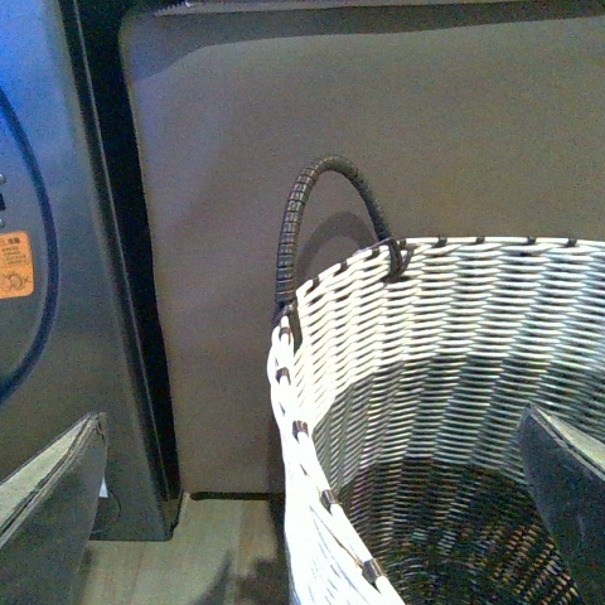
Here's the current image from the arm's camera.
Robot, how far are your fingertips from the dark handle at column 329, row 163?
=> 26.5 cm
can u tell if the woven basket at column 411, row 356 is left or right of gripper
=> right
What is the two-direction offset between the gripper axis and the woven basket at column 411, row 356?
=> 13.1 cm right and 19.8 cm down
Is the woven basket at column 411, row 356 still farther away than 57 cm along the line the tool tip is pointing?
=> no
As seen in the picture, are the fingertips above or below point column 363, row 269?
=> below
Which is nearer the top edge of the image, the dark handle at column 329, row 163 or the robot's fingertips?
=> the dark handle at column 329, row 163
